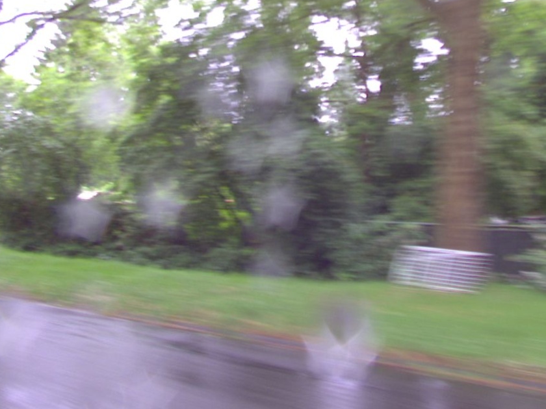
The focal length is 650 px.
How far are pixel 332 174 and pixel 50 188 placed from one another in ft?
40.6

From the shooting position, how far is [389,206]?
2024 centimetres

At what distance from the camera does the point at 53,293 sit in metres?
9.34

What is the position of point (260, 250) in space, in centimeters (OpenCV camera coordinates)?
(-39, 146, 2106)

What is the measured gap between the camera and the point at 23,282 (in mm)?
10166

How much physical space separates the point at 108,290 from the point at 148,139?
511 inches

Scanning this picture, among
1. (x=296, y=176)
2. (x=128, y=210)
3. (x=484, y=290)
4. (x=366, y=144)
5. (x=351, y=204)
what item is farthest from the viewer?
(x=128, y=210)

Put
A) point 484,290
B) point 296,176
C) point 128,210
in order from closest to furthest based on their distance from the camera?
1. point 484,290
2. point 296,176
3. point 128,210

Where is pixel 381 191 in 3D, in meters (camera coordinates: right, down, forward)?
(3.42, -0.39, 20.50)

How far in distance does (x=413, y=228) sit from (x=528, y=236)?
9.16 ft

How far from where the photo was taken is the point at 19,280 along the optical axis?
10.2m

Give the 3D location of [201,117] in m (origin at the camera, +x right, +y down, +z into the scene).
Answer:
(-2.26, -2.67, 20.46)

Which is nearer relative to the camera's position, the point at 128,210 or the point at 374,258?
the point at 374,258

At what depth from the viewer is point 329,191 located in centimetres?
1693

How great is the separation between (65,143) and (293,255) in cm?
1247

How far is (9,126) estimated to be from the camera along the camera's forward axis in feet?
84.5

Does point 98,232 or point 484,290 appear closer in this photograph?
point 484,290

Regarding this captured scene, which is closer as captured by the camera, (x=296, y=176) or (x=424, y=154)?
(x=296, y=176)

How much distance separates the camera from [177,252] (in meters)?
22.1

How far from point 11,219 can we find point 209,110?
12.7 metres

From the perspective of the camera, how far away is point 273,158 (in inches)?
664

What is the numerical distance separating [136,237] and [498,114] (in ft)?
44.1

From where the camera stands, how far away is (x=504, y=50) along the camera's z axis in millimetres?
29410
